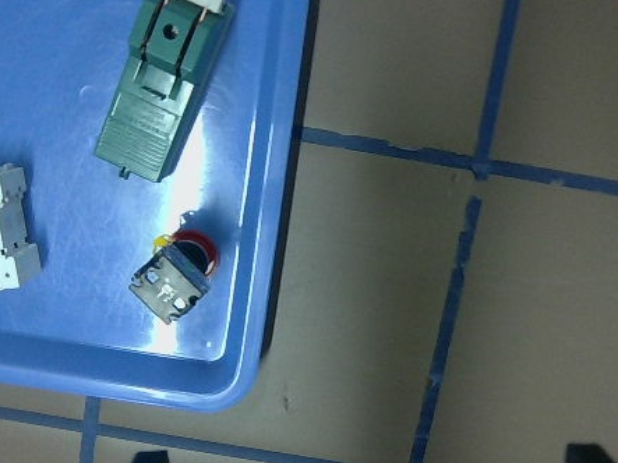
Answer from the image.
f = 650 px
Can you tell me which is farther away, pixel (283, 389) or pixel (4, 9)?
pixel (283, 389)

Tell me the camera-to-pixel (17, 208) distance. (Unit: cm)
approx. 39.4 cm

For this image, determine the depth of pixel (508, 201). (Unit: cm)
approx. 40.9 cm

